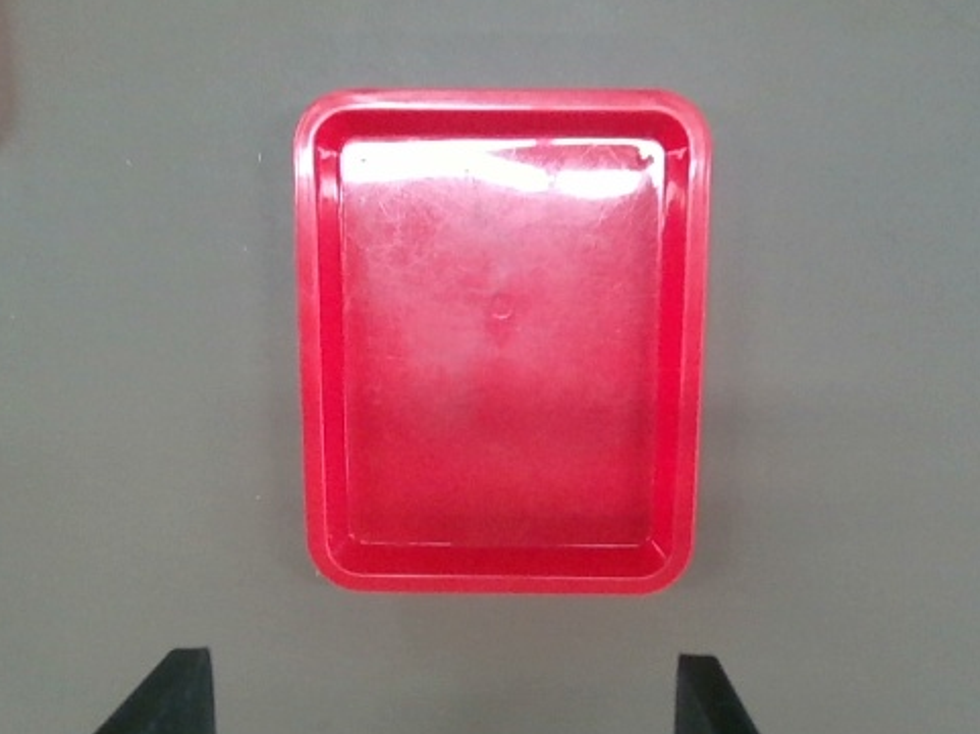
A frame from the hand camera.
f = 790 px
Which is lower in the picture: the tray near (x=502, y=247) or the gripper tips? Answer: the gripper tips
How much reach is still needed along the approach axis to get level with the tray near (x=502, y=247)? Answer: ~38.4cm
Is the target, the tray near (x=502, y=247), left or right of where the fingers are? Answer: right
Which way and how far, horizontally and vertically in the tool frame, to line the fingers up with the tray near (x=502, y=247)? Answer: right 1.3cm, up 10.8cm
